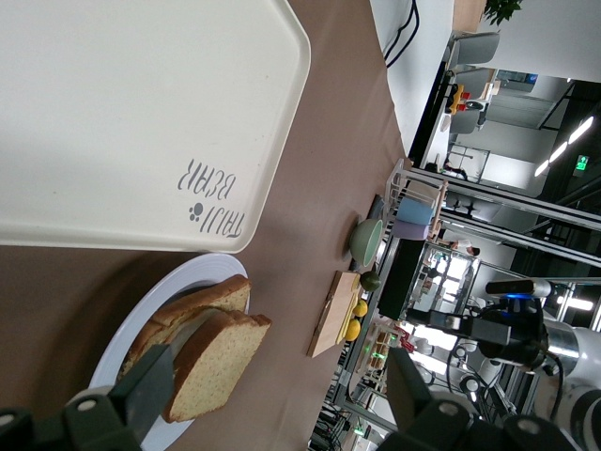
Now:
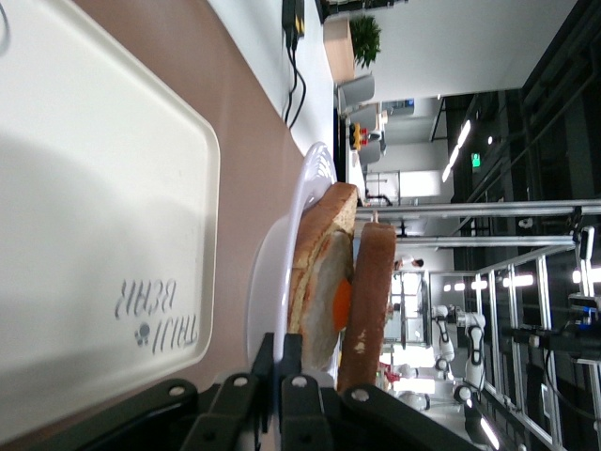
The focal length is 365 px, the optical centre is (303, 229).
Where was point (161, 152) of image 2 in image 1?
[255, 50]
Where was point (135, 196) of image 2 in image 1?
[221, 85]
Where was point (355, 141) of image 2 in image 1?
[453, 103]
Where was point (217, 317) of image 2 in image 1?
[262, 223]
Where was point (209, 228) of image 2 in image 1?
[279, 139]
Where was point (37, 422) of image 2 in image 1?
[101, 246]
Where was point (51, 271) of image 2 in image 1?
[136, 127]
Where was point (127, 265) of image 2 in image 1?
[198, 146]
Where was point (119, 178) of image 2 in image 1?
[211, 62]
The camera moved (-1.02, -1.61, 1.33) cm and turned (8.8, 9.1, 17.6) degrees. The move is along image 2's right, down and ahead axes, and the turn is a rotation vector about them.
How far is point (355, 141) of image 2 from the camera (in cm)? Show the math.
In image 1: (453, 103)
Lens distortion: small
Without the rotation = (453, 103) rotated by (-8.8, -9.1, -17.6) degrees = (352, 139)
Shift in x = 352 - 355 = -3 px, too small to triangulate
Depth: about 210.2 cm
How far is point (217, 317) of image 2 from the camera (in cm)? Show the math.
In image 1: (262, 223)
Lens distortion: small
Without the rotation = (262, 223) rotated by (-8.8, -9.1, -17.6) degrees = (211, 302)
Shift in y = 302 - 317 = -15 px
Pixels from centre = 302 - 229 = 73 px
Depth = (focal length * move down - pixels from centre * move ahead) / shift = (365 * (-1.61) - 73 * 1.33) / (-15) = (-587.65 - 97.09) / (-15) = -684.74 / (-15) = 45.6 cm
